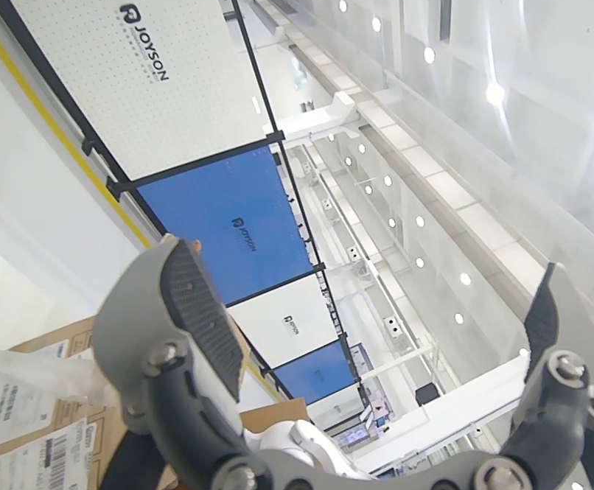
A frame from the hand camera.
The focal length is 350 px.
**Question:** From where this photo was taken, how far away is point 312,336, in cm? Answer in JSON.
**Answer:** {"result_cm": 438.7}

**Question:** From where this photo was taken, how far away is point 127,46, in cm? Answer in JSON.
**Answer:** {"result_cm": 207.3}

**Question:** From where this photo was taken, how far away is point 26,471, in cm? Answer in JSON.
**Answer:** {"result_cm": 32.6}

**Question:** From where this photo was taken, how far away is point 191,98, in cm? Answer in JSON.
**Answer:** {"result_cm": 232.5}

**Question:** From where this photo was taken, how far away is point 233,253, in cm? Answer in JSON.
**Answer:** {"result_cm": 324.2}

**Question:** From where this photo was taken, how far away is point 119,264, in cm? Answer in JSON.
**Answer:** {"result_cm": 231.0}

